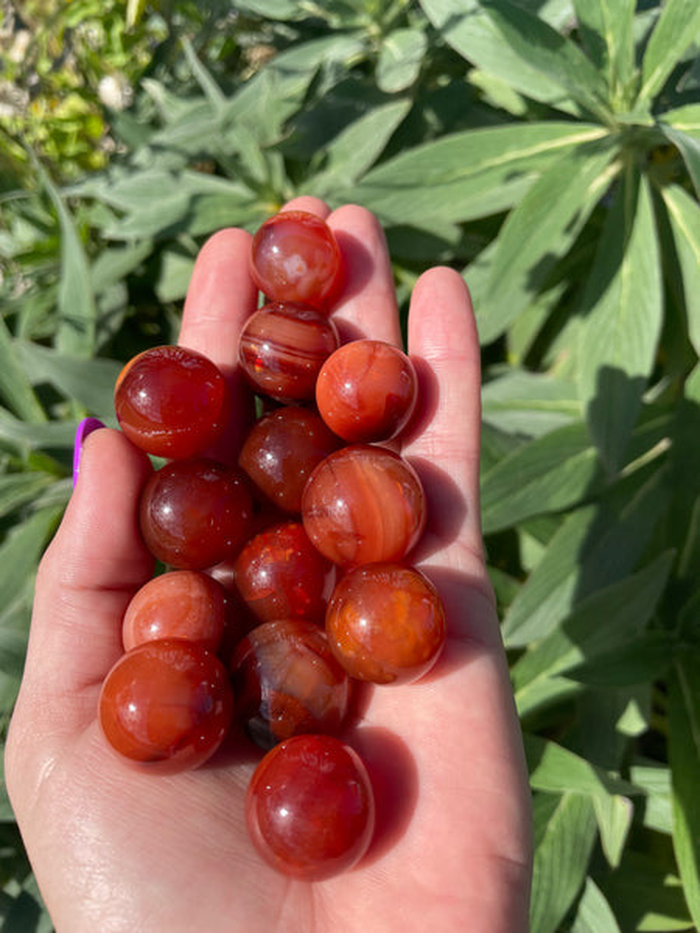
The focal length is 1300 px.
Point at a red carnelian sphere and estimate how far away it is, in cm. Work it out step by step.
Pixel: (311, 807)
Endpoints: (310, 736), (311, 880)
Span in pixels = √((311 - 310)² + (880 - 736)²) = 144 px
Actual span ≈ 2.3 cm
Distance from the camera = focal length · actual span / span in pixels = 1300 · 2.3 / 144 = 20.8 cm
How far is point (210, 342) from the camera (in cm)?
26.4
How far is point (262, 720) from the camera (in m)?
0.219
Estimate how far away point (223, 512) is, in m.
0.233
